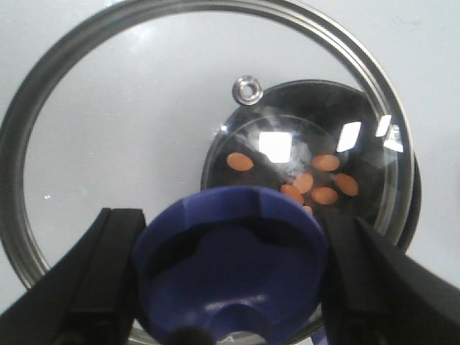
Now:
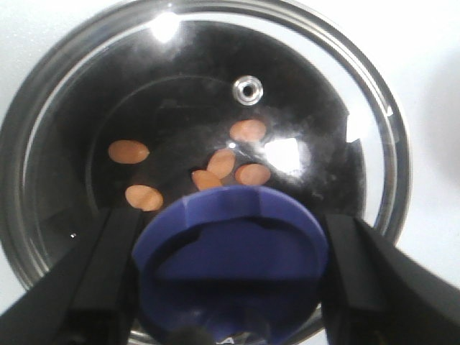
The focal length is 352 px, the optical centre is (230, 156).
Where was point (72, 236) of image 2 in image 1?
hidden
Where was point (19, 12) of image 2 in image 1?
[183, 57]
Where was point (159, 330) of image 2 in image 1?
on the gripper
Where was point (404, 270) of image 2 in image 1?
on the gripper
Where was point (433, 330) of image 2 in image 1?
on the gripper
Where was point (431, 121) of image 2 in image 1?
out of view
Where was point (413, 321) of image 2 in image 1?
on the gripper
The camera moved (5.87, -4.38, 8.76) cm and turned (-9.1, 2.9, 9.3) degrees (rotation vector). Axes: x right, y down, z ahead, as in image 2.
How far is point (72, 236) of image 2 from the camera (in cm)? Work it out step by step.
Match in image 1: hidden, so can't triangulate
Depth: about 18.0 cm
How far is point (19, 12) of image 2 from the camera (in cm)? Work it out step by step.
Match in image 1: (183, 57)
Lens distortion: small
Corrected for the turn = (183, 57) rotated by (9.1, -2.9, -9.3) degrees = (140, 4)
Parallax in x = 140 - 19 = 121 px
Pixels from centre = 140 - 230 = -90 px
Depth = (focal length * move right - pixels from centre * move ahead) / parallax = (352 * 5.87 - (-90) * 8.76) / 121 = (2066.24 - (-788.4)) / 121 = 2854.64 / 121 = 23.6 cm
